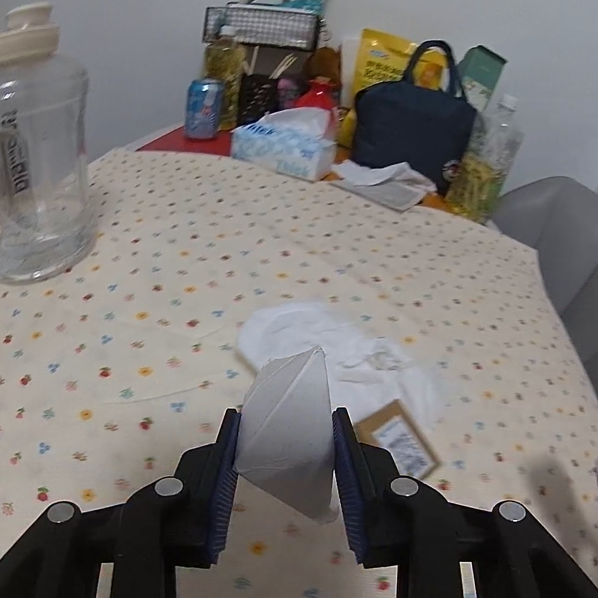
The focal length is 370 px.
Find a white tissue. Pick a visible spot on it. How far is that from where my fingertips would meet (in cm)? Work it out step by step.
Where the fingertips would meet: pixel (283, 422), depth ~ 13.1 cm
White tissue: pixel (285, 430), depth ~ 10.5 cm
Ahead = object depth - fingertip depth = 10.5 - 13.1 = -2.6 cm
Right of the fingertips ~ 0.1 cm
Down from the fingertips ~ -0.4 cm
Straight-line distance = sqrt(ahead**2 + right**2 + down**2) = sqrt((-2.6)**2 + 0.1**2 + (-0.4)**2) = 2.6 cm
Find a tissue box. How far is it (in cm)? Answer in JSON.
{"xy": [285, 150], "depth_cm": 46.6}
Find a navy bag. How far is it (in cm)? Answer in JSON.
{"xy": [410, 123], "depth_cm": 52.9}
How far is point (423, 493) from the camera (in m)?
0.071
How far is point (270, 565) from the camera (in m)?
0.146
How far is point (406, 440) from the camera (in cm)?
17.6
